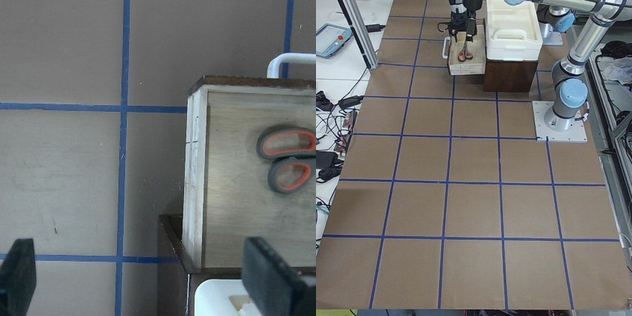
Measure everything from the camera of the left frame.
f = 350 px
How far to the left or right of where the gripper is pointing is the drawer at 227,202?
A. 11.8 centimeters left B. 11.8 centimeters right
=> B
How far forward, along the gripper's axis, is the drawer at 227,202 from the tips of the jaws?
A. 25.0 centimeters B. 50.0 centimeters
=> A
